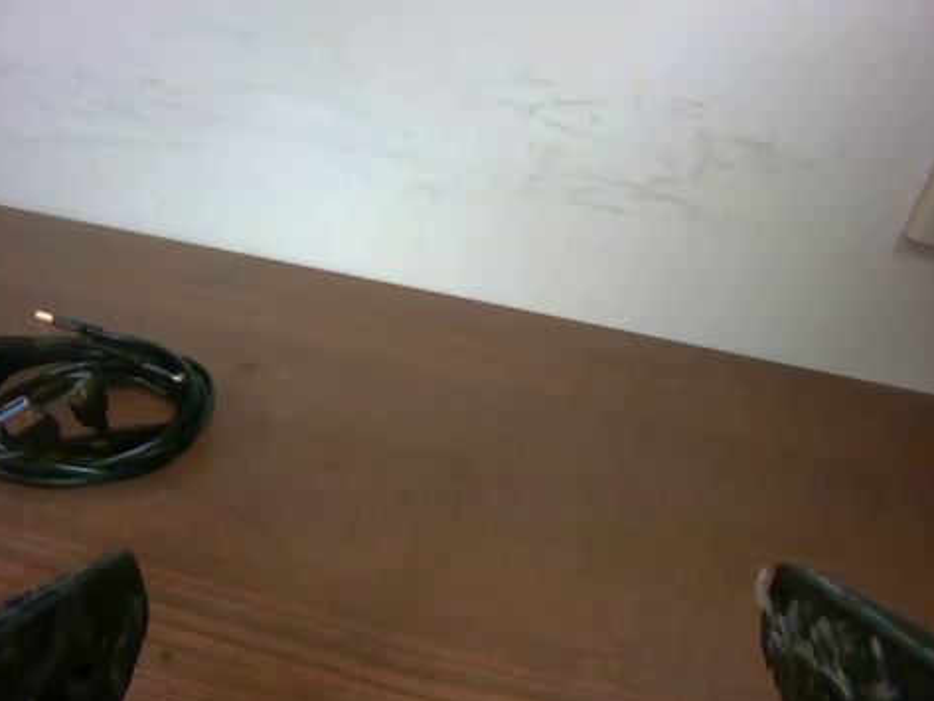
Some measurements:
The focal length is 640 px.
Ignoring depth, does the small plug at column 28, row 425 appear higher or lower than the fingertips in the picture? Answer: higher
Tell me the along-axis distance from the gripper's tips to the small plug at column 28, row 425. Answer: about 217 millimeters
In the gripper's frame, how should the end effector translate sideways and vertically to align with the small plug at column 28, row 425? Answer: left: 230 millimeters, down: 103 millimeters
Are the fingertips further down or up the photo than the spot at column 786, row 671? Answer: up
